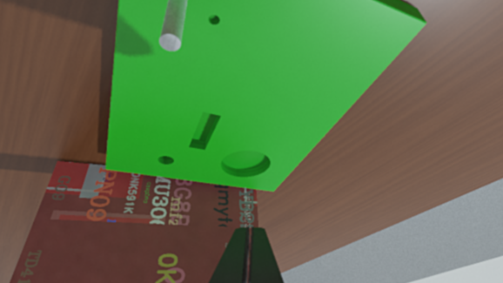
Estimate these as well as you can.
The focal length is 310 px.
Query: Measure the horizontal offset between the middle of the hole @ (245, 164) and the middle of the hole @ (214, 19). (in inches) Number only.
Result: 5
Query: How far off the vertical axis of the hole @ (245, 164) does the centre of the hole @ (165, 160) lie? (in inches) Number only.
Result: 2
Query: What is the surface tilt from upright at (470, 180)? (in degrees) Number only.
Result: 90
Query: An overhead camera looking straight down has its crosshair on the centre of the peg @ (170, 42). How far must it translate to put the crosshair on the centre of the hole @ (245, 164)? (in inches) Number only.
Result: 6
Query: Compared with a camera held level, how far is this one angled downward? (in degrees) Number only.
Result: 36
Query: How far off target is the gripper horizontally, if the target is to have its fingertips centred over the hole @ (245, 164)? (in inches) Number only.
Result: 3
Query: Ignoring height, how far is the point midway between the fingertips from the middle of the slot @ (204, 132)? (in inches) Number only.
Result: 2
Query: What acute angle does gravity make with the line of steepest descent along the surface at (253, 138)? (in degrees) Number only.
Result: 90
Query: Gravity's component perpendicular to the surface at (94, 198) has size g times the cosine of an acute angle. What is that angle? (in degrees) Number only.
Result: 90
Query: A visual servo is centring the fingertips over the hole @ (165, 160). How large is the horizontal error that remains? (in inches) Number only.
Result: 4
